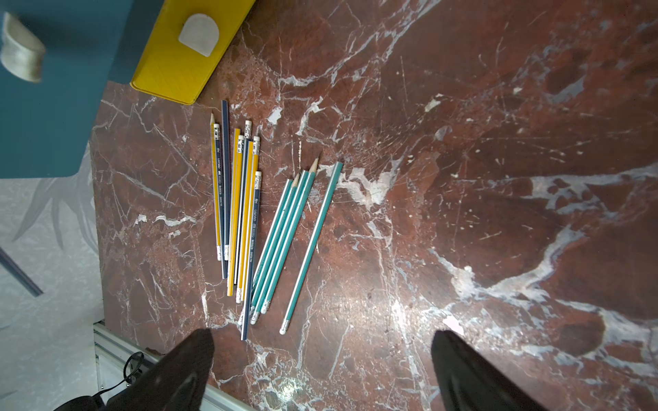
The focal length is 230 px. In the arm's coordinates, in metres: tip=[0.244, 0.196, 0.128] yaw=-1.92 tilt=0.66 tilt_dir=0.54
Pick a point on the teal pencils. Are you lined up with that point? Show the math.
Teal pencils: at (285, 242)
Where the gripper would land if lowered vertically: (395, 261)
Offset right in the image ≈ -0.115 m
Offset up in the image ≈ 0.004 m
Image right, in the arm's axes = (cos(yaw), sin(yaw)) = (cos(-1.92), sin(-1.92)) = (-0.342, -0.940)
Image up, in the arm's axes = (-sin(yaw), cos(yaw)) = (0.940, -0.342)
Move = offset right · image right + offset up · image up = -0.115 · (-0.342, -0.940) + 0.004 · (0.940, -0.342) = (0.043, 0.107) m
New position = tip + move = (0.244, 0.196) + (0.043, 0.107) = (0.287, 0.303) m
Length of the move = √(0.043² + 0.107²) = 0.115 m
Lined up (within 0.02 m)? 0.115 ≥ 0.02, so no
